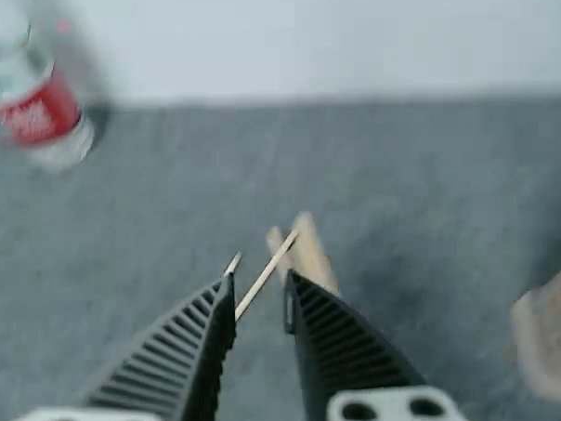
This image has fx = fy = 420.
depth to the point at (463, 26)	0.391 meters.
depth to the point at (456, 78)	0.438 meters.
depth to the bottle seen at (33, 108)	0.382 meters.
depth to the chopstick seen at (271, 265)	0.349 meters.
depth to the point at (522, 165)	0.380 meters.
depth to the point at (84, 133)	0.440 meters.
